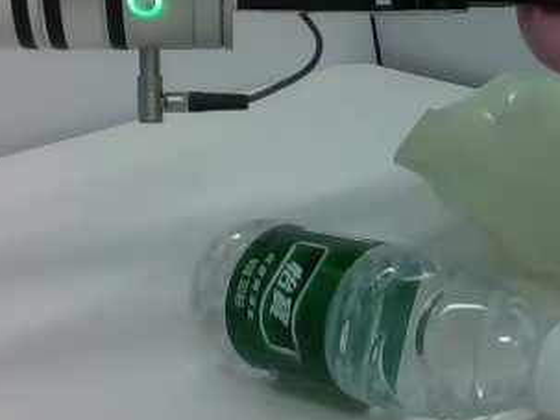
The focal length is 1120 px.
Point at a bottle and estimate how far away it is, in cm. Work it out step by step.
Position in the image: (372, 321)
Edge pixels: (390, 409), (425, 254)
Size in the image = √((425 − 390)² + (409 − 254)²) = 159 px
Physical size ≈ 5.5 cm
Depth = focal length × physical size / size in the image = 1120 × 5.5 / 159 = 38.7 cm
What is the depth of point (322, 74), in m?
0.94
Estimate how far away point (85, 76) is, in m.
0.86
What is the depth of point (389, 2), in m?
0.43
